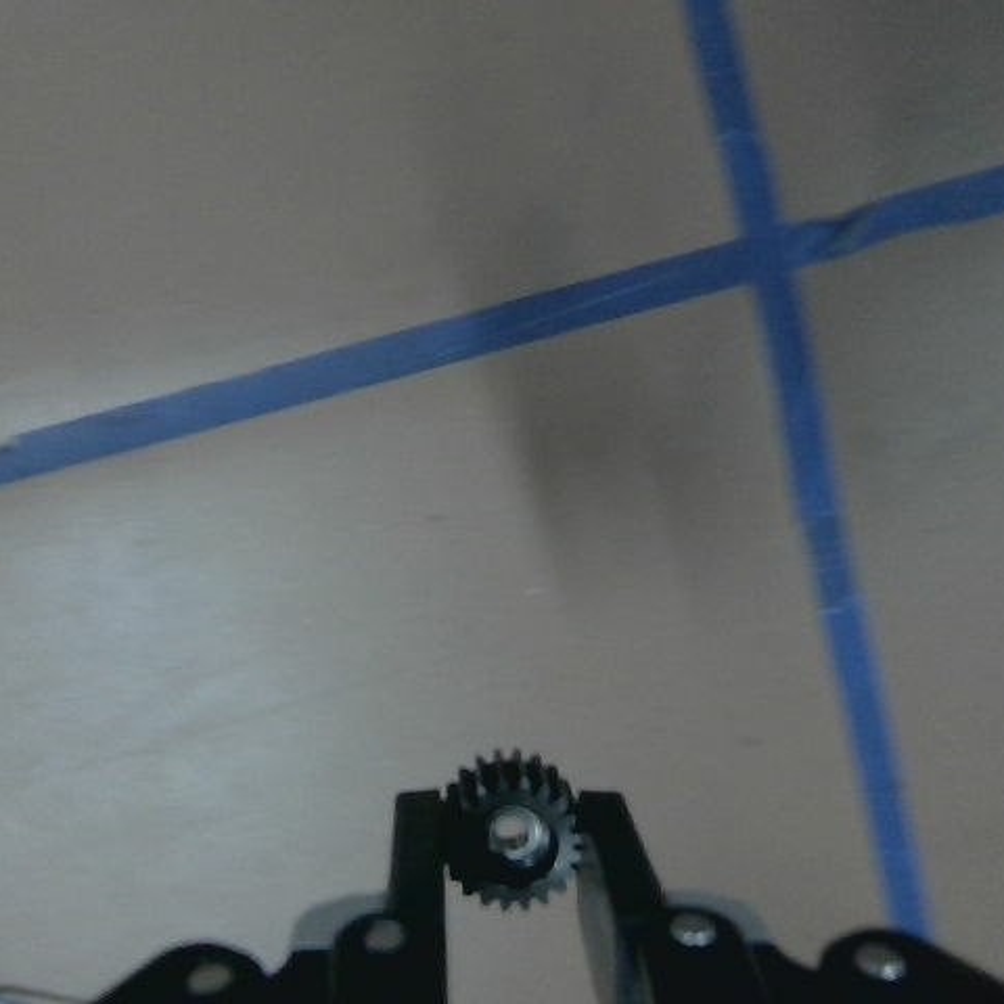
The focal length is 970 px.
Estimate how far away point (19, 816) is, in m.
0.241
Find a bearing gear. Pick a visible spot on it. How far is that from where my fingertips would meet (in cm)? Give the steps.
Where the fingertips would meet: at (509, 854), depth ≈ 16.0 cm
Bearing gear: at (513, 846), depth ≈ 14.7 cm
Ahead = object depth - fingertip depth = 14.7 - 16.0 = -1.3 cm
Right of the fingertips ≈ 0.0 cm
Down from the fingertips ≈ -0.6 cm
Straight-line distance = sqrt(ahead^2 + right^2 + down^2) = sqrt((-1.3)^2 + 0.0^2 + (-0.6)^2) = 1.4 cm
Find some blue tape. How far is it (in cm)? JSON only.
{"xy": [733, 93], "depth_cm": 20.9}
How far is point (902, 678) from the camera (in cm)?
23.8
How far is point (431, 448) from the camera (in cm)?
22.4
